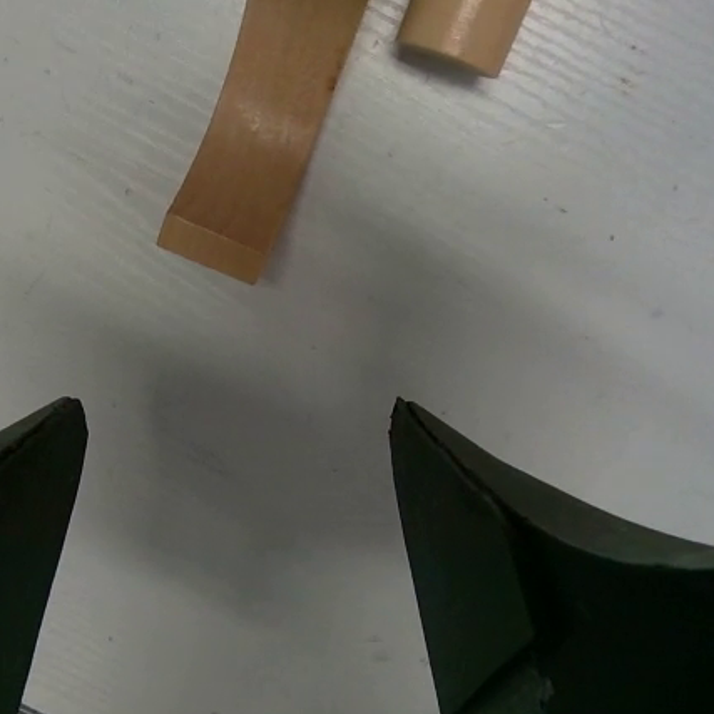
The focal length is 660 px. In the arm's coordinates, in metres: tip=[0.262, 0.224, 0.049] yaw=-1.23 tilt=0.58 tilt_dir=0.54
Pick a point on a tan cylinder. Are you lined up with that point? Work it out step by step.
Tan cylinder: pixel (474, 2)
Where the gripper would land: (260, 361)
Offset right in the picture ≈ 0.046 m
Offset up in the picture ≈ 0.087 m
Picture right, in the arm's axes = (cos(yaw), sin(yaw)) = (cos(-1.23), sin(-1.23)) = (0.334, -0.942)
Picture up, in the arm's axes = (-sin(yaw), cos(yaw)) = (0.942, 0.334)
Move = offset right × picture right + offset up × picture up = 0.046 × (0.334, -0.942) + 0.087 × (0.942, 0.334) = (0.097, -0.014) m
New position = tip + move = (0.262, 0.224) + (0.097, -0.014) = (0.359, 0.210) m
Length of the move = √(0.097² + (-0.014)²) = 0.098 m
Lined up (within 0.02 m)? 0.098 ≥ 0.02, so no
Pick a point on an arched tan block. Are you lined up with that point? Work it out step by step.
Arched tan block: pixel (273, 109)
Where the gripper would land: (260, 361)
Offset right in the picture ≈ 0.005 m
Offset up in the picture ≈ 0.067 m
Picture right, in the arm's axes = (cos(yaw), sin(yaw)) = (cos(-1.23), sin(-1.23)) = (0.334, -0.942)
Picture up, in the arm's axes = (-sin(yaw), cos(yaw)) = (0.942, 0.334)
Move = offset right × picture right + offset up × picture up = 0.005 × (0.334, -0.942) + 0.067 × (0.942, 0.334) = (0.065, 0.018) m
New position = tip + move = (0.262, 0.224) + (0.065, 0.018) = (0.327, 0.242) m
Length of the move = √(0.065² + 0.018²) = 0.067 m
Lined up (within 0.02 m)? 0.067 ≥ 0.02, so no
